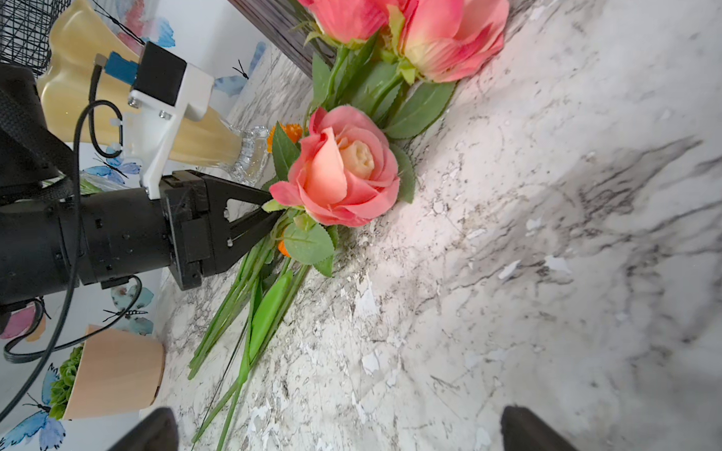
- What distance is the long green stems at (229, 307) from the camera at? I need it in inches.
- 14.8 inches
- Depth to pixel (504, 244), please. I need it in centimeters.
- 17.6 centimeters
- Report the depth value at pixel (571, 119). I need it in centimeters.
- 16.9 centimeters
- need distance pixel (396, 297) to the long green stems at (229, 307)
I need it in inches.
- 9.5 inches
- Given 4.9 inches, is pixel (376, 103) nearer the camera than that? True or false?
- false
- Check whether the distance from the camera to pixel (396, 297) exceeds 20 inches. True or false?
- false
